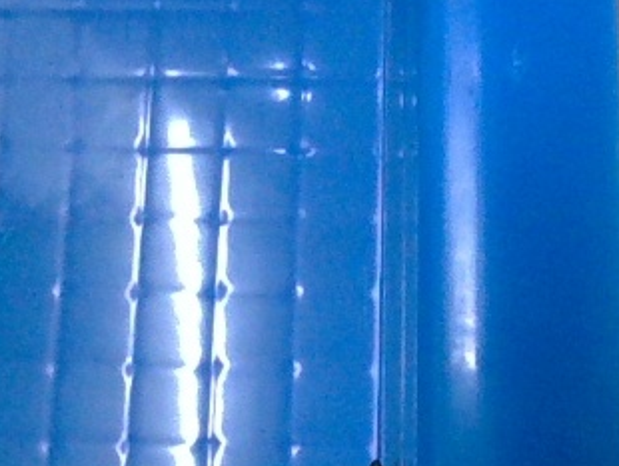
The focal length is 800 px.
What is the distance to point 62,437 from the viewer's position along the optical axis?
21.1 cm

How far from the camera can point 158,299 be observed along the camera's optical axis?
0.706 ft

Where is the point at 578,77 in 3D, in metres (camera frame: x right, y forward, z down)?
(0.022, 0.066, -0.013)

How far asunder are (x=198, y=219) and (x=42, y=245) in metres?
0.042

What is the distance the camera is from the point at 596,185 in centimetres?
6.4

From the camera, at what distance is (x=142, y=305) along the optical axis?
0.215 metres

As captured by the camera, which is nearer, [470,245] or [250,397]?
[470,245]

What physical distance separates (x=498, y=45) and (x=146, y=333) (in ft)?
0.539

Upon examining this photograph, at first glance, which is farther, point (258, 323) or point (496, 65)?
point (258, 323)

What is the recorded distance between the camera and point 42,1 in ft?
0.821

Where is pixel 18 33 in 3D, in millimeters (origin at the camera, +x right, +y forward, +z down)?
(-84, 249, -57)

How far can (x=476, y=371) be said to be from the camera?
0.205ft

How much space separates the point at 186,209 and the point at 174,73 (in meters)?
0.044

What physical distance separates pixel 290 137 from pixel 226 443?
86 mm

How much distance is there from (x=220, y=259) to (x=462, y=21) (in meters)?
0.154

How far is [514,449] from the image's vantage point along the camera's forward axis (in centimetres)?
6.1

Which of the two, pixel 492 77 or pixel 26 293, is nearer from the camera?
pixel 492 77

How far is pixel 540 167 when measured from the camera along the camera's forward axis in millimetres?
65

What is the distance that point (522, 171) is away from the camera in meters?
0.065

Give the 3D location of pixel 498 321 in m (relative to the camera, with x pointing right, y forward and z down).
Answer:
(0.015, 0.063, 0.007)

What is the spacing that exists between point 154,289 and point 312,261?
0.139 ft
